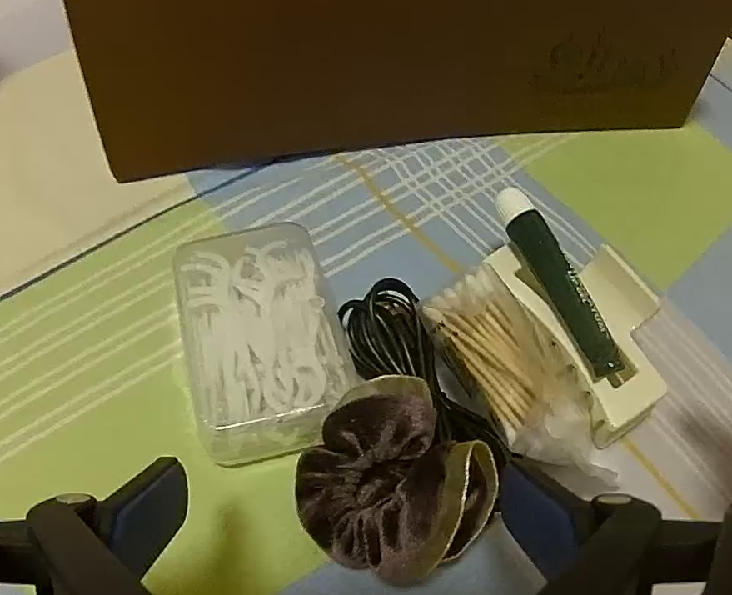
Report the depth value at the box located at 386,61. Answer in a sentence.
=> From where the picture was taken, the box located at 386,61 is about 267 millimeters away.
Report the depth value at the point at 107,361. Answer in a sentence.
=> From where the picture was taken, the point at 107,361 is about 233 millimeters away.
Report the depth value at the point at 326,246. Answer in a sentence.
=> From where the picture was taken, the point at 326,246 is about 274 millimeters away.
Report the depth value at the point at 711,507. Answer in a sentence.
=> From where the picture was taken, the point at 711,507 is about 212 millimeters away.
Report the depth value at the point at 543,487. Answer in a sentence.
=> From where the picture was taken, the point at 543,487 is about 117 millimeters away.
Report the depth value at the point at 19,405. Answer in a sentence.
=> From where the picture was taken, the point at 19,405 is about 217 millimeters away.
